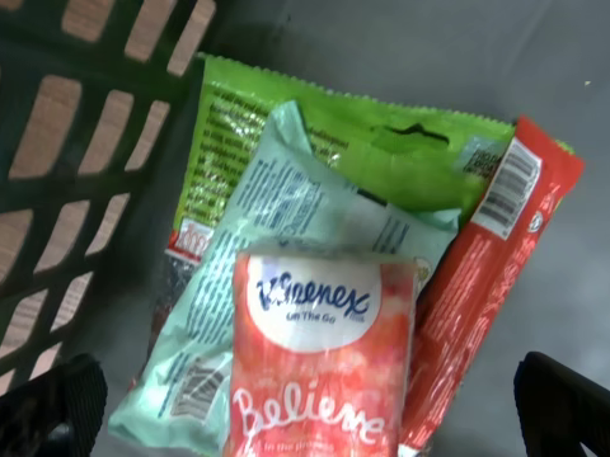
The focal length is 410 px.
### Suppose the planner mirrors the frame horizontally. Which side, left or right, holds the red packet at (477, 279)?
Left

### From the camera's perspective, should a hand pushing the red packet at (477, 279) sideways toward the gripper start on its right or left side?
Right

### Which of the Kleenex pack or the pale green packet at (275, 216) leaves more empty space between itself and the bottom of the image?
The pale green packet

